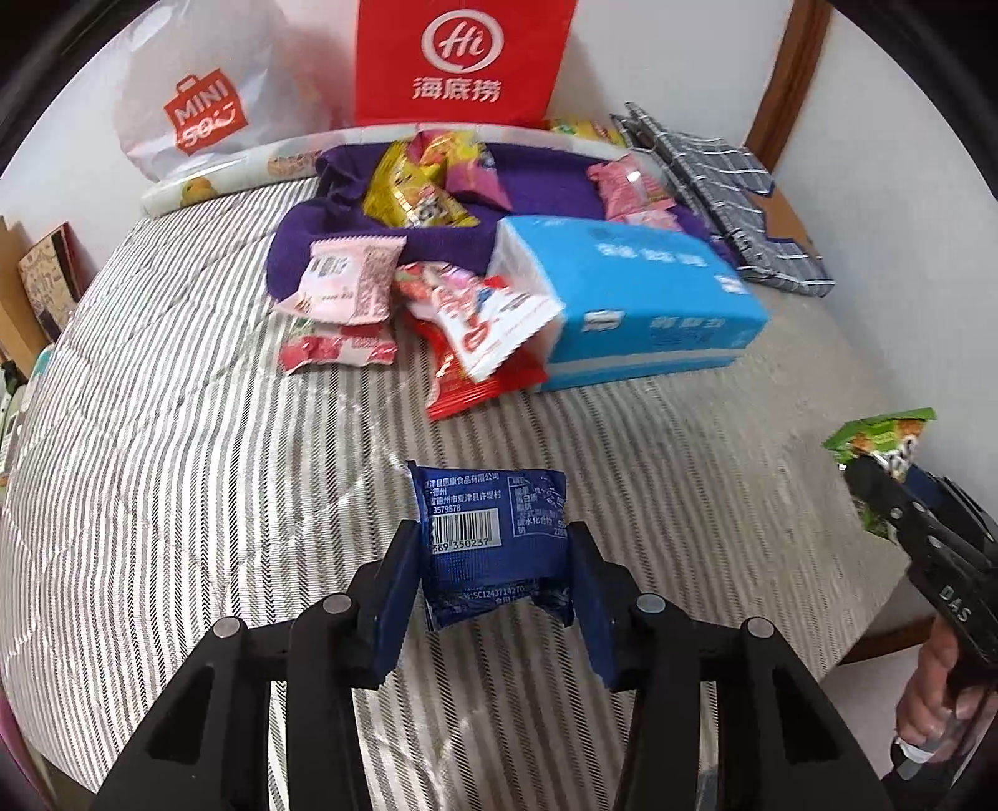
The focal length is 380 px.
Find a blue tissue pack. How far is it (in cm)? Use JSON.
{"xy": [630, 299], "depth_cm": 15.7}
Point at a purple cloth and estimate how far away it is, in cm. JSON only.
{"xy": [536, 181], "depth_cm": 33.2}
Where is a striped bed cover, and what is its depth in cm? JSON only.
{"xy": [186, 468], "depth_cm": 14.1}
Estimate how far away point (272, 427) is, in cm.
16.1
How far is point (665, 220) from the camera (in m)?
0.278
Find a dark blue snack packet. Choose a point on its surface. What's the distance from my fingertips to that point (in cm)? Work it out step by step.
Where the fingertips would meet: pixel (491, 533), depth ~ 13.1 cm
Dark blue snack packet: pixel (492, 536), depth ~ 10.8 cm
Forward = object depth - fingertip depth = 10.8 - 13.1 = -2.3 cm
Right of the fingertips ~ 0.0 cm
Down from the fingertips ~ -0.5 cm
Distance = sqrt(forward**2 + right**2 + down**2) = sqrt((-2.3)**2 + 0.0**2 + (-0.5)**2) = 2.4 cm
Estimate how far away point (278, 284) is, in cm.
19.6
